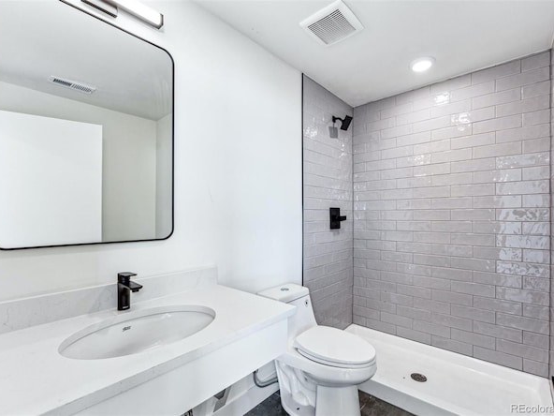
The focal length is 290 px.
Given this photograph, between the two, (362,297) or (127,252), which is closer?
(127,252)

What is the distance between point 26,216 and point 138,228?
401 mm

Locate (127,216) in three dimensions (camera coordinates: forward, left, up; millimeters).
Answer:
(1282, 672, -40)

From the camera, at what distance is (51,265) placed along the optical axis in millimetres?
1075

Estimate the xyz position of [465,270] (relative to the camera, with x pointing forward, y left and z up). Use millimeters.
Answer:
(2284, -1474, -488)

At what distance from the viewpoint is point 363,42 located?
1893 millimetres

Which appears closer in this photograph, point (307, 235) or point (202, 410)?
point (202, 410)

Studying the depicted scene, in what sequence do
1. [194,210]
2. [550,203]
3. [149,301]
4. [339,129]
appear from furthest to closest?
[339,129] → [550,203] → [194,210] → [149,301]

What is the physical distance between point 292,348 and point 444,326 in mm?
1410

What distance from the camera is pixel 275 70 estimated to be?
207 centimetres

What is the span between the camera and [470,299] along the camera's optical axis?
2.26m

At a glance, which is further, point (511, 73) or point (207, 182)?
point (511, 73)

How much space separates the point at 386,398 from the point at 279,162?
1767 millimetres

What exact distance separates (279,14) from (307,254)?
163 centimetres

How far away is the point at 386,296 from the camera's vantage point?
2681mm

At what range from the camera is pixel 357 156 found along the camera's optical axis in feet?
9.50

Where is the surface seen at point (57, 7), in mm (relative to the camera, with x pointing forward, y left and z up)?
(1098, 850, 776)

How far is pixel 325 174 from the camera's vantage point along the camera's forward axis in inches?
99.7

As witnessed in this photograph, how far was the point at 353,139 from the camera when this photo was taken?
9.61 feet

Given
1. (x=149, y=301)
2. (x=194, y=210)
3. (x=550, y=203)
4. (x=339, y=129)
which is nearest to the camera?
(x=149, y=301)

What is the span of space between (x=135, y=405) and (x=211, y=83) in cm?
151

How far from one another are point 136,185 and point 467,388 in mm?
2450

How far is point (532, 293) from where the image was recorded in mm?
2008
